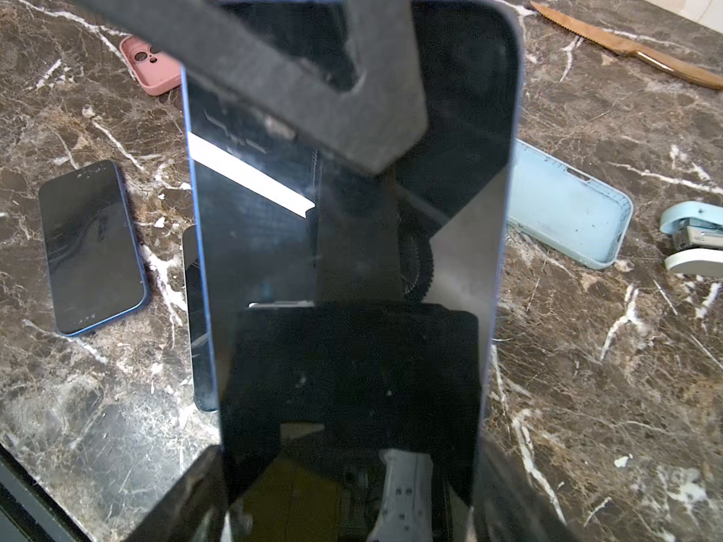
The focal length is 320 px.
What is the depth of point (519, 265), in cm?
27.6
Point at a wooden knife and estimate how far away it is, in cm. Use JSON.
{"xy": [612, 42], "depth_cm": 34.5}
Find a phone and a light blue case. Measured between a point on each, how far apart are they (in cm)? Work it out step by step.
Phone: at (97, 280), depth ≈ 26.3 cm
Light blue case: at (567, 209), depth ≈ 28.9 cm
Offset across the image ≈ 40.8 cm
Depth offset = 28.9 - 26.3 = 2.6 cm
Distance = sqrt(offset across the image^2 + depth offset^2) = sqrt(40.8^2 + 2.6^2) = 40.9 cm
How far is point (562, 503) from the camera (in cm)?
22.5
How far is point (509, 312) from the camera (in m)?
0.264
